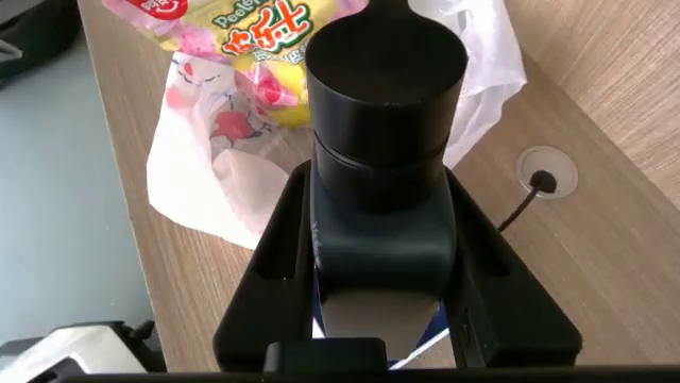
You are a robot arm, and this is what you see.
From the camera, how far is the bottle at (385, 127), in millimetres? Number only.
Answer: 63
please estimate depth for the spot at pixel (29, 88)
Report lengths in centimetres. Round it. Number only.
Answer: 139
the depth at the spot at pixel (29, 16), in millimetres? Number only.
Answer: 1263
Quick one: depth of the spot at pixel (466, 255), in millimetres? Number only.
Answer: 85
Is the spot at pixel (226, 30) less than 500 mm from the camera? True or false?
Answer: true
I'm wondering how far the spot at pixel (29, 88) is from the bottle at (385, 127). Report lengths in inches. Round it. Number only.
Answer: 74
